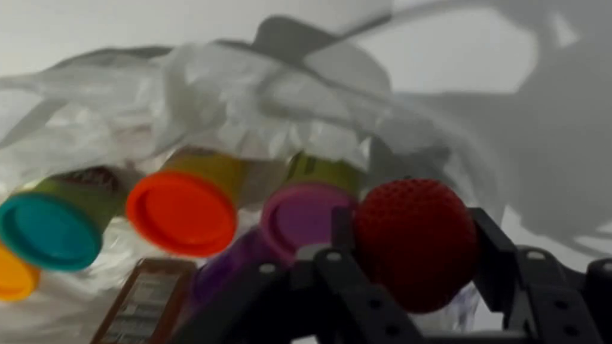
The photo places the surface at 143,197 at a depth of 210 millimetres.
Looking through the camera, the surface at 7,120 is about 205 millimetres away.
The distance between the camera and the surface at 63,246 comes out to 239 millimetres.
